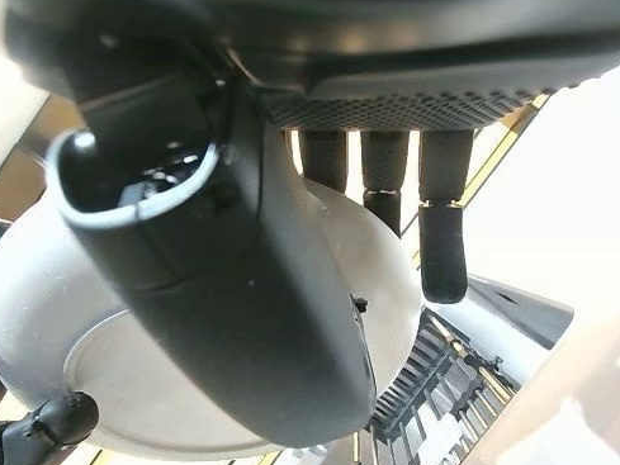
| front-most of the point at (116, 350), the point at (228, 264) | the point at (228, 264) |
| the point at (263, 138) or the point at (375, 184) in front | the point at (263, 138) |
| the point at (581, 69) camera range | 6cm |
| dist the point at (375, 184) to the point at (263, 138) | 9cm |
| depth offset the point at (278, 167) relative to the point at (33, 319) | -6cm |
